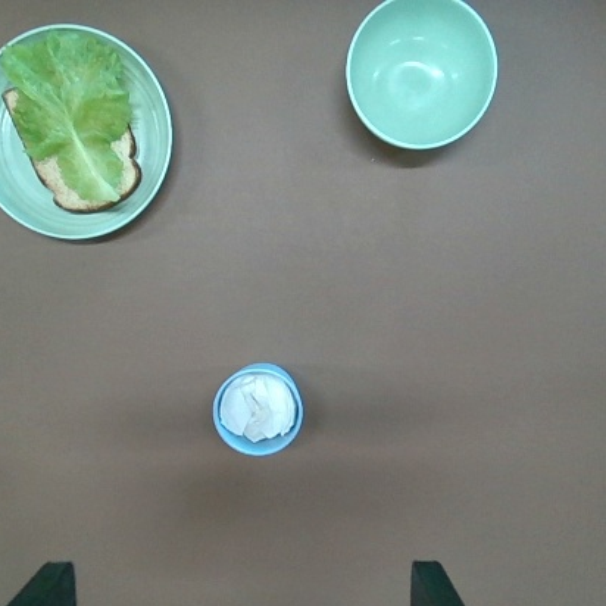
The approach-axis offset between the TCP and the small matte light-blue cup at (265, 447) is 350 mm.
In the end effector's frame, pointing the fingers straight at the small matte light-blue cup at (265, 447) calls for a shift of 4 mm left and 49 mm down.
